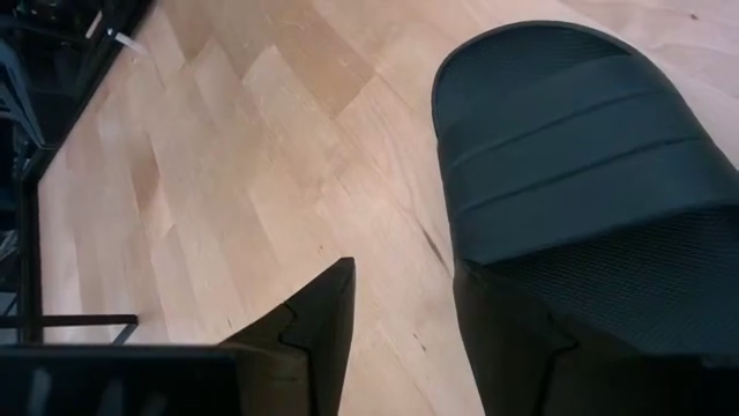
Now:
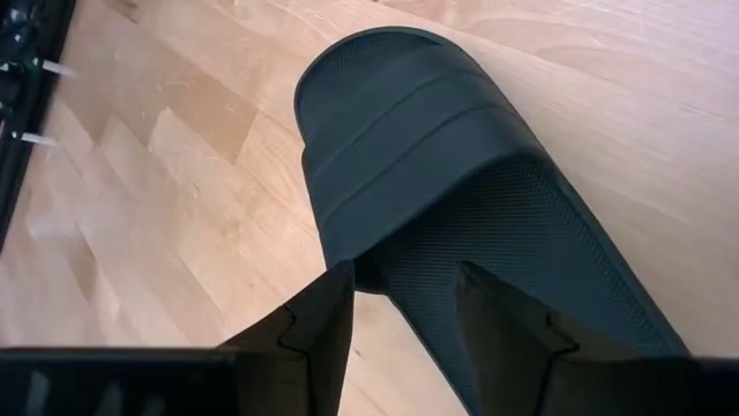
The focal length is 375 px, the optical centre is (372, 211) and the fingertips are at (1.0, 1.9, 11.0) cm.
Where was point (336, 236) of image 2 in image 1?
[472, 234]
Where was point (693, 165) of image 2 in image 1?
out of view
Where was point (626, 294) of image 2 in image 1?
out of view
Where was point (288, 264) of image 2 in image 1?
[367, 238]
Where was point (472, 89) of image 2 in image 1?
[679, 116]
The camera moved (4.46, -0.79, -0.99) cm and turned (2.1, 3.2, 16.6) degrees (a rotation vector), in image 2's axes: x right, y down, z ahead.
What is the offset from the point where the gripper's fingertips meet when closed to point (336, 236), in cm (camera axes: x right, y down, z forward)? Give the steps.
Same point in image 1: (472, 234)
Lens distortion: small
Corrected for the turn = (472, 234) rotated by (-2.1, -3.2, -16.6) degrees = (455, 221)
Parallax in x = 455 - 336 = 119 px
Pixels from centre = 455 - 372 = 83 px
Depth = (focal length * move right - pixels from centre * move ahead) / parallax = (375 * 4.46 - 83 * (-0.99)) / 119 = (1672.5 - (-82.17)) / 119 = 1754.67 / 119 = 14.7 cm
Right of the camera = (x - centre x) * depth / focal length = (336 - 372) * 14.7 / 375 = -1.4 cm
Down from the camera = (y - centre y) * depth / focal length = (236 - 211) * 14.7 / 375 = 1.0 cm
Offset = (right, down, depth) - fingertips = (-1.4, 1.0, 14.7) - (1.0, 1.9, 11.0) = (-2.4, -0.9, 3.7) cm
Between the fingers? no
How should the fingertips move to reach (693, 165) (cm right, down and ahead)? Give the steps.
Same point in image 1: out of view, so can't triangulate
Depth: about 13.5 cm
Right of the camera: about 11.7 cm
Down from the camera: about -1.7 cm
Offset = (right, down, depth) - fingertips = (11.7, -1.7, 13.5) - (1.0, 1.9, 11.0) = (10.7, -3.6, 2.5) cm
Between the fingers? no
